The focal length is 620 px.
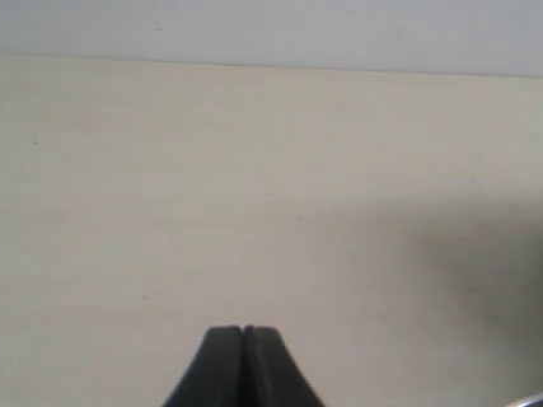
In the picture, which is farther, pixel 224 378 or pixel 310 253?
pixel 310 253

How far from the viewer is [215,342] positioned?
0.107 metres

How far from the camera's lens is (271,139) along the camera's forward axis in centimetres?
55.0

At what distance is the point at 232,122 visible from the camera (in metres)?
0.567

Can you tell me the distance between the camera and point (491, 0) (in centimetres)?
66.6

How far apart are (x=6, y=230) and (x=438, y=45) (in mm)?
490

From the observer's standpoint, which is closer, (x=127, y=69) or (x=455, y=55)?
(x=127, y=69)

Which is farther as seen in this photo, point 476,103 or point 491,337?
point 476,103

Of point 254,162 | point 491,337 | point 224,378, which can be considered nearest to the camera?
point 224,378

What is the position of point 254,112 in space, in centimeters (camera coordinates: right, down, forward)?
(-1.6, -8.6, 58.8)

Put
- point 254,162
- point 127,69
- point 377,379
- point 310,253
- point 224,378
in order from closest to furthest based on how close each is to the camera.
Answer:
point 224,378, point 377,379, point 310,253, point 254,162, point 127,69

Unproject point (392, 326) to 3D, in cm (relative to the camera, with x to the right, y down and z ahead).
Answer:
(7.2, 7.3, 37.7)

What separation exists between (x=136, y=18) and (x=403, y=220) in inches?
13.85

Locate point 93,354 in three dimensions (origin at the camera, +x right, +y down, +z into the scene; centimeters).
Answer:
(-9.7, 8.2, 33.6)

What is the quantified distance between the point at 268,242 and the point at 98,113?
22.6cm

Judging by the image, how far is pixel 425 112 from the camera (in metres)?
0.623

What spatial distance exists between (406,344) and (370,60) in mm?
404

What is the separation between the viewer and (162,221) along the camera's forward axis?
43.7cm

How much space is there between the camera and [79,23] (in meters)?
0.632

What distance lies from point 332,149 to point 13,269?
0.282 metres

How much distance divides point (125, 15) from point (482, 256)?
1.368 feet

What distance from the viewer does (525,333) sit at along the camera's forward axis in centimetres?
38.5

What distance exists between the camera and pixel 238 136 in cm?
54.7
